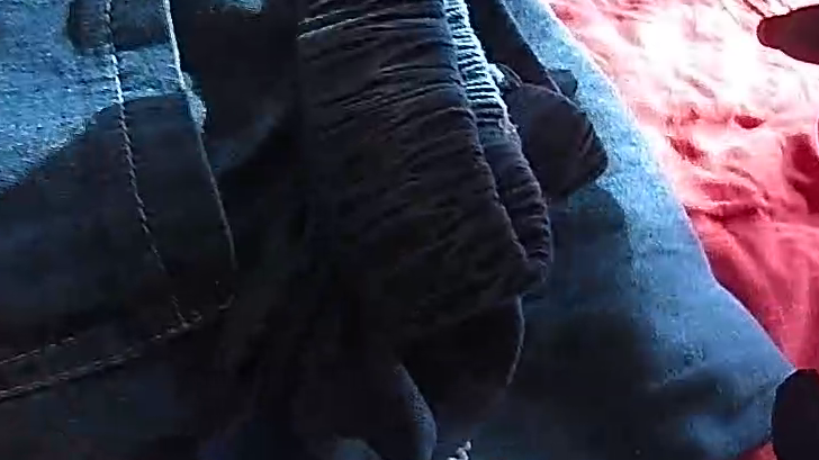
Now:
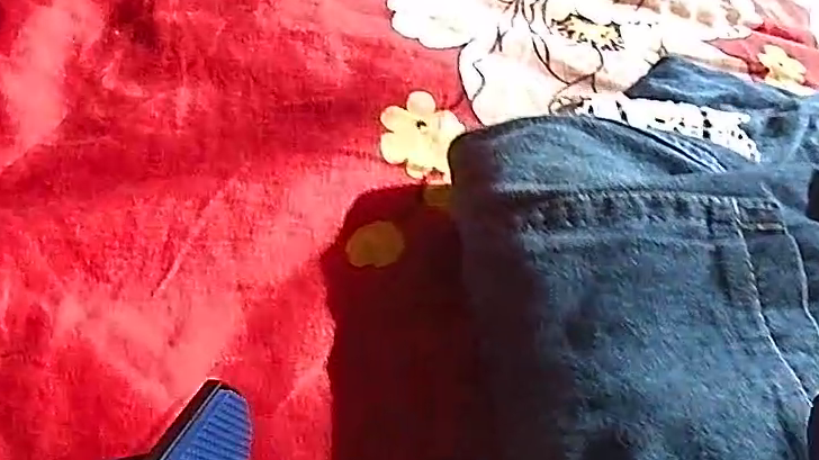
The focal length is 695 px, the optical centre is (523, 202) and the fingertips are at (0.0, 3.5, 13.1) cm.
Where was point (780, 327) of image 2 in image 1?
[130, 67]
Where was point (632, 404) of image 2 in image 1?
out of view
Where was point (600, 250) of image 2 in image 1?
out of view
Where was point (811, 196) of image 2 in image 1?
out of view
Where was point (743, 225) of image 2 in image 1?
out of view
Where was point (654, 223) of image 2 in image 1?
out of view
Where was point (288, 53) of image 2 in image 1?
out of view
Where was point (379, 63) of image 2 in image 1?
out of view
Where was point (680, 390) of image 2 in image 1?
out of view
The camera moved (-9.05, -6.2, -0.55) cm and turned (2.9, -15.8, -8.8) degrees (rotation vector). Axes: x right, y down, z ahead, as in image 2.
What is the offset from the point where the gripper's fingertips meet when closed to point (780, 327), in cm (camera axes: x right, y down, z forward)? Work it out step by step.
Same point in image 1: (130, 67)
Lens distortion: too large to triangulate
Depth by eye ≈ 14.8 cm
Right of the camera ≈ 5.8 cm
Down from the camera ≈ 2.8 cm
From the fingertips = (right, down, depth) - fingertips = (5.8, 2.8, 14.8) - (0.0, 3.5, 13.1) = (5.8, -0.7, 1.7) cm
Is that point where the fingertips would close? no
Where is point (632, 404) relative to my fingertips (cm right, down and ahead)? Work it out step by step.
Same point in image 1: out of view, so can't triangulate
Depth by eye ≈ 13.6 cm
Right of the camera ≈ 2.2 cm
Down from the camera ≈ 4.1 cm
From the fingertips = (right, down, depth) - fingertips = (2.2, 4.1, 13.6) - (0.0, 3.5, 13.1) = (2.2, 0.6, 0.5) cm
Is that point where the fingertips would close? maybe
